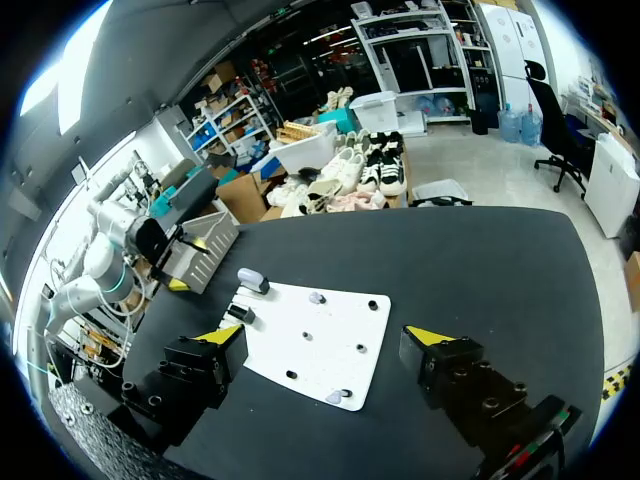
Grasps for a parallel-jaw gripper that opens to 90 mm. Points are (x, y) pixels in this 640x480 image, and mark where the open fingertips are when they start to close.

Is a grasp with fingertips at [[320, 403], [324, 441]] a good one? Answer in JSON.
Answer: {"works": false, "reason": "misses"}

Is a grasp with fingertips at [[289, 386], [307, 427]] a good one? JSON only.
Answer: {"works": false, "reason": "misses"}

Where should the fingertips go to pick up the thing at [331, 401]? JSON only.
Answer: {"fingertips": [[337, 412], [340, 383]]}

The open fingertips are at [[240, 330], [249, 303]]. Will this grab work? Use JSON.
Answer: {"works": true}

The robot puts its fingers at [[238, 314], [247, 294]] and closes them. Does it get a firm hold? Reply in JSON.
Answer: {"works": false, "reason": "finger_hits_object"}

